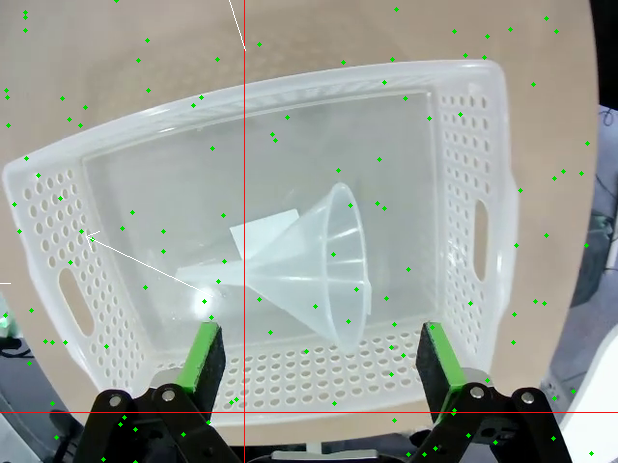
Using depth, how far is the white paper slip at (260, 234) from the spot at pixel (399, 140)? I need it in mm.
119
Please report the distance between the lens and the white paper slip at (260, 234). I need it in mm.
253
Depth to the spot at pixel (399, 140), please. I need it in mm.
231
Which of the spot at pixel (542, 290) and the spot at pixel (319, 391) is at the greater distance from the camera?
spot at pixel (542, 290)
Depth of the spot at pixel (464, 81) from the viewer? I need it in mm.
167
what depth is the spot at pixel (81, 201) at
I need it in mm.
226
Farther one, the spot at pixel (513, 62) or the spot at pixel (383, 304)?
spot at pixel (383, 304)
